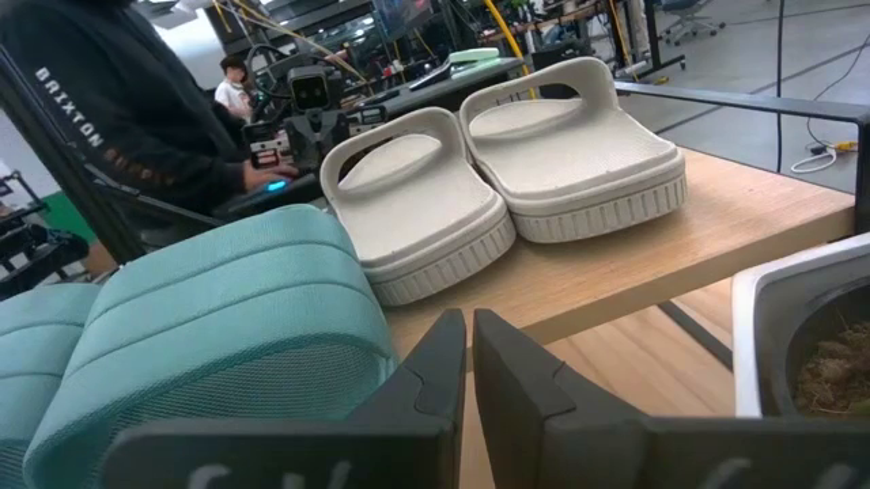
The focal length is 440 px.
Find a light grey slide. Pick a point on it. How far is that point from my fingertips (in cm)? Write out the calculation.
Where the fingertips would meet: pixel (474, 321), depth: about 10.9 cm
Light grey slide: pixel (587, 175), depth: about 19.2 cm
Forward = object depth - fingertip depth = 19.2 - 10.9 = 8.3 cm
Right of the fingertips: about 5.8 cm
Down from the fingertips: about -5.0 cm
Straight-line distance = sqrt(forward^2 + right^2 + down^2) = sqrt(8.3^2 + 5.8^2 + (-5.0)^2) = 11.3 cm
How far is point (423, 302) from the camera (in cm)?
19.6
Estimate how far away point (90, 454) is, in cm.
11.0
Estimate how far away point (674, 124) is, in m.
3.17
